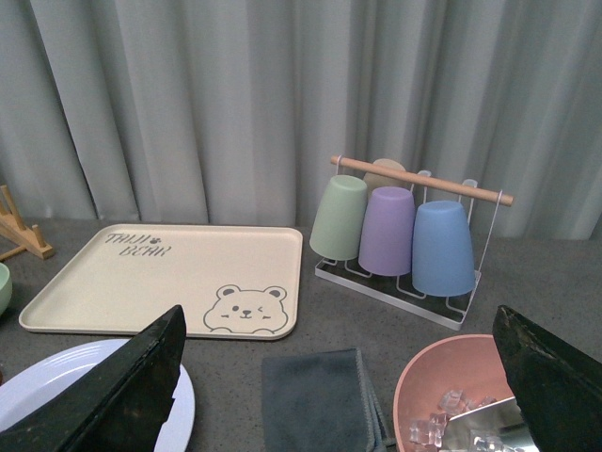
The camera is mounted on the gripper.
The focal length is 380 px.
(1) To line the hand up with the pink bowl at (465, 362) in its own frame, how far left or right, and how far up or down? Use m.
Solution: 0.153m right, 0.227m down
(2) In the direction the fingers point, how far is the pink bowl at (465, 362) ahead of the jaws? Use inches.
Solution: 7.0in
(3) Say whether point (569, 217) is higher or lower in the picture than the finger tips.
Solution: higher
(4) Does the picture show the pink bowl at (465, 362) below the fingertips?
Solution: yes
